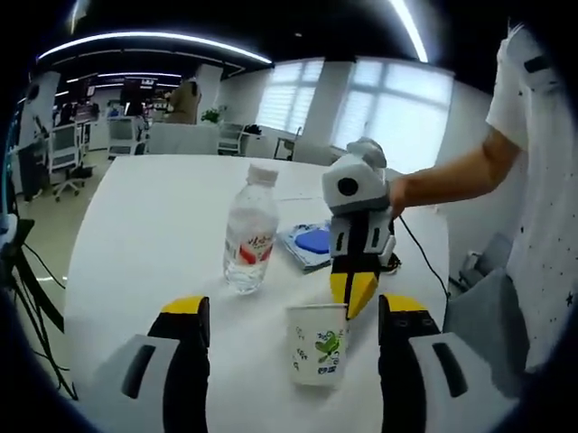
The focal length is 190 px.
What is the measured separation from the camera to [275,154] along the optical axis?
3443mm

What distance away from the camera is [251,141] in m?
3.31

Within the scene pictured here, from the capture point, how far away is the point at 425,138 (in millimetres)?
1942

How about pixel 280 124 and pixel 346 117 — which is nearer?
pixel 346 117

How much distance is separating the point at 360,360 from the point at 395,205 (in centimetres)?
22.9

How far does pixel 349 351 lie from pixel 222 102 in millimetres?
7020

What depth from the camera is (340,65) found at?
2.59 meters

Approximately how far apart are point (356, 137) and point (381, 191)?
288.4cm

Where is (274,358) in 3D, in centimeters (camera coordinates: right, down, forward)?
(-2.3, 16.4, 17.0)

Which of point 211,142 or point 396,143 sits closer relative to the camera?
point 211,142

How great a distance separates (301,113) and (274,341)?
3.84 metres

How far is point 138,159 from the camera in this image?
62.8 cm

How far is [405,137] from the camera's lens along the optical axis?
2.15m

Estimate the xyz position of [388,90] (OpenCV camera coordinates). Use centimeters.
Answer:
(143.3, -187.5, 215.9)

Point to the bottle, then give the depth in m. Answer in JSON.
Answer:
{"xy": [249, 234], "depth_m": 0.203}

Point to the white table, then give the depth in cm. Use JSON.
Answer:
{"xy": [153, 225], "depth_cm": 30.5}

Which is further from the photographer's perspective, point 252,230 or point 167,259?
point 167,259

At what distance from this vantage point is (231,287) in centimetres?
24.6

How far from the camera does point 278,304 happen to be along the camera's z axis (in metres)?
0.25
